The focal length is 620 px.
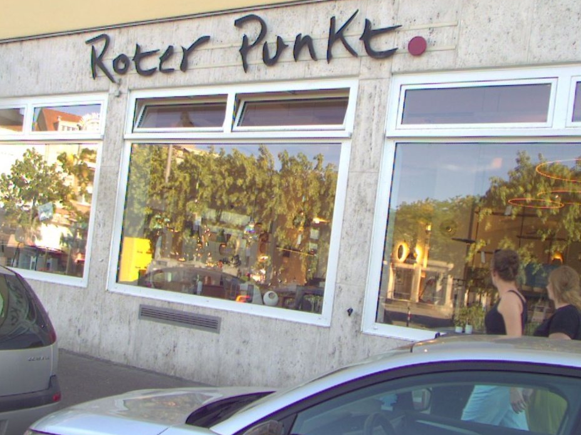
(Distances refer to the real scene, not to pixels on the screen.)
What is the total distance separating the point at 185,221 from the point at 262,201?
126 inches

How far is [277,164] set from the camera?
1481 centimetres

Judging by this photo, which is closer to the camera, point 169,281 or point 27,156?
point 169,281

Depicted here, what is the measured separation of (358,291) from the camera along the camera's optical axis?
21.2ft

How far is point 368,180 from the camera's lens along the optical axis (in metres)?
6.59

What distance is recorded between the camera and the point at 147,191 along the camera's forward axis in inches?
340

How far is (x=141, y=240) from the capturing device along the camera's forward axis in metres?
8.56

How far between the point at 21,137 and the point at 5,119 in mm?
2020

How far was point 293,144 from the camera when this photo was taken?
23.2 feet

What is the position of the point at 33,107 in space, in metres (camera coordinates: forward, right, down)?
(9.24, -3.85, -1.57)

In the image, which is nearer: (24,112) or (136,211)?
(136,211)

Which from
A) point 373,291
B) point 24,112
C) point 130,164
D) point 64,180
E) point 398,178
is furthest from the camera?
point 64,180

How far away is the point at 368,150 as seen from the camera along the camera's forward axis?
261 inches

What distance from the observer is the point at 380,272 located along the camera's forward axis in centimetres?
644

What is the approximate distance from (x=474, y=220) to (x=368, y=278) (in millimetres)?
5879

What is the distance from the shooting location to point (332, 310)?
6624 millimetres

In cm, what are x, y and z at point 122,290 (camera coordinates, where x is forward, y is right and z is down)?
(799, -222, 93)

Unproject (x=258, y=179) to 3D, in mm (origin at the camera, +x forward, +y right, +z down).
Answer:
(17483, -914, -1016)

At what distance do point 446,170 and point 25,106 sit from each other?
7.34m

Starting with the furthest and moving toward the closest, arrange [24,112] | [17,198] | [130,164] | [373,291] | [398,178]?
1. [17,198]
2. [24,112]
3. [130,164]
4. [398,178]
5. [373,291]

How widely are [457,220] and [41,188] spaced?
771 cm

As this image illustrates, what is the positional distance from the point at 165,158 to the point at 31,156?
389cm

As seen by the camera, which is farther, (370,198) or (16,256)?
(16,256)
